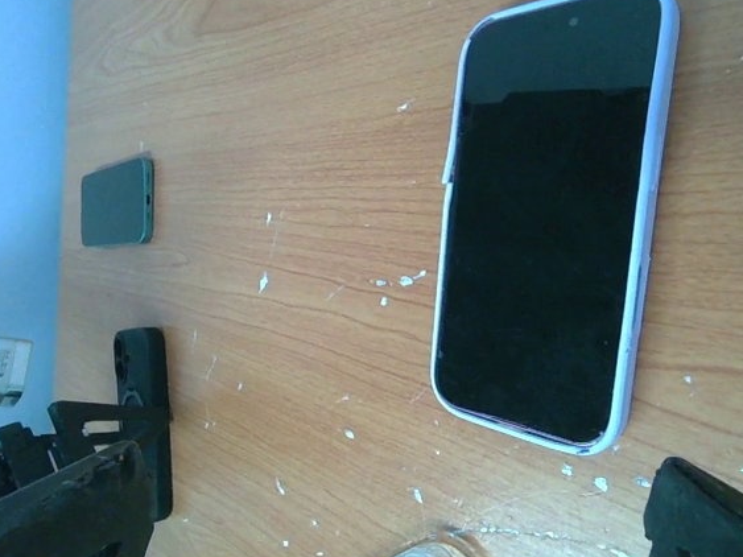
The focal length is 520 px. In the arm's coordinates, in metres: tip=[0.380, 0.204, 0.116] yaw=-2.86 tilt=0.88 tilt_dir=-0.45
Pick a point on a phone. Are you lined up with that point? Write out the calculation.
Phone: at (562, 99)
Going straight down, the gripper lands at: (600, 407)
Error right in the picture ≈ -0.008 m
Error up in the picture ≈ 0.101 m
Picture right, in the arm's axes = (cos(yaw), sin(yaw)) = (cos(-2.86), sin(-2.86)) = (-0.961, -0.278)
Picture up, in the arm's axes = (-sin(yaw), cos(yaw)) = (0.278, -0.961)
Move = error right · picture right + error up · picture up = -0.008 · (-0.961, -0.278) + 0.101 · (0.278, -0.961) = (0.036, -0.095) m
New position = tip + move = (0.380, 0.204) + (0.036, -0.095) = (0.416, 0.109) m
Distance to move = √(0.036² + (-0.095)²) = 0.102 m
Lined up (within 0.02 m)? 0.102 ≥ 0.02, so no
